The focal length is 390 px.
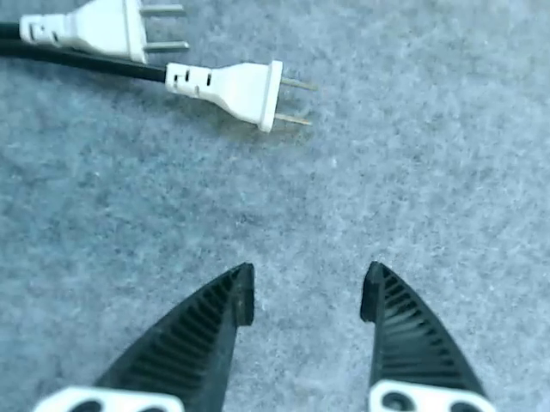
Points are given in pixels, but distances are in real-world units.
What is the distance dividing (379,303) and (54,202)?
0.11 m

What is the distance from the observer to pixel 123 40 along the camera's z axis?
0.407ft

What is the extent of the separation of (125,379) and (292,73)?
0.372ft

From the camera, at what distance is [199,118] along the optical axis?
0.14m

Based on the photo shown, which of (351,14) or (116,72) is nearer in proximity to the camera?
(116,72)

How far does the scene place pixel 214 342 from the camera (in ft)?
0.30

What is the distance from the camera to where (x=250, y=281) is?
0.386 feet

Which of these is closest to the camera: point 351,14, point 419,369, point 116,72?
point 419,369

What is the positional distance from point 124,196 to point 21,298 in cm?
4.7

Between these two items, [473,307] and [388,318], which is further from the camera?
[473,307]

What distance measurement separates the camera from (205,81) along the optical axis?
129mm

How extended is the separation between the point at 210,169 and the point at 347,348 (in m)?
0.09

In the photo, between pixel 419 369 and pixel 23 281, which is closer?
pixel 419 369

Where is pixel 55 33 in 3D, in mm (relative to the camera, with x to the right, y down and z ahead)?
(-74, -55, 124)

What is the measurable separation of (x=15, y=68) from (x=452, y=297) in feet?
0.59

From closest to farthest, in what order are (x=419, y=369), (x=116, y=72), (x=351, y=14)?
1. (x=419, y=369)
2. (x=116, y=72)
3. (x=351, y=14)

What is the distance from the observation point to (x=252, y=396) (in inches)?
5.63

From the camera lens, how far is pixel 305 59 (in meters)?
0.15

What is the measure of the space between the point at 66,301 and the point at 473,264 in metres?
0.15

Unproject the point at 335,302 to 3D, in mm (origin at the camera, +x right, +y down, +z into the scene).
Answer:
(19, 37, 149)

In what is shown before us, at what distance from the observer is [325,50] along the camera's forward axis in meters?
0.15

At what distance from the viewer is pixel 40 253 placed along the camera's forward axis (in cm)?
13.0

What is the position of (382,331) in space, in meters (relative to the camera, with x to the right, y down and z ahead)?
(0.024, 0.031, 0.095)
